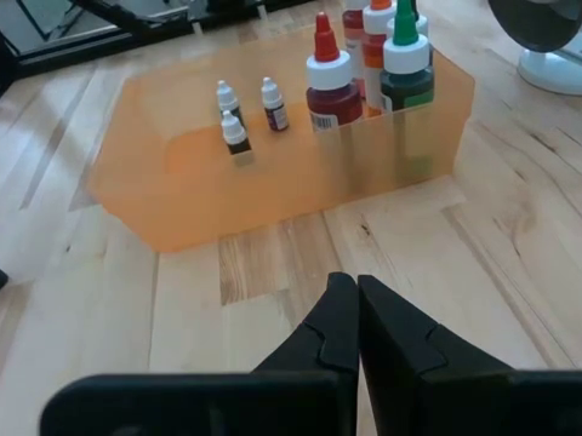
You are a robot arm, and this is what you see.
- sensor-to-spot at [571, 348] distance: 17.9 cm
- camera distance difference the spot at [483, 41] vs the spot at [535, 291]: 21.6 cm
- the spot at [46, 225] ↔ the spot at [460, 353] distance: 37.3 cm
